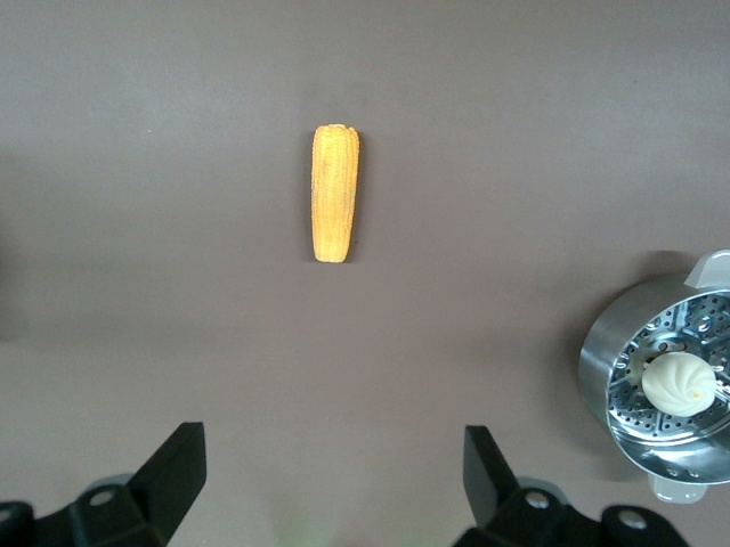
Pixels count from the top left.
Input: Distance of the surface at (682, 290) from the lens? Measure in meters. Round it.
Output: 0.48 m
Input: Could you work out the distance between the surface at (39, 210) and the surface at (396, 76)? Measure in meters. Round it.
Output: 0.47 m
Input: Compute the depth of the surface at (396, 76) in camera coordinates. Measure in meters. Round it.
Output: 0.50 m
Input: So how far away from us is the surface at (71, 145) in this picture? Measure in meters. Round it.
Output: 0.53 m
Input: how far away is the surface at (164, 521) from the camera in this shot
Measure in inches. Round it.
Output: 5 in
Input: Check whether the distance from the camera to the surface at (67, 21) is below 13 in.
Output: no
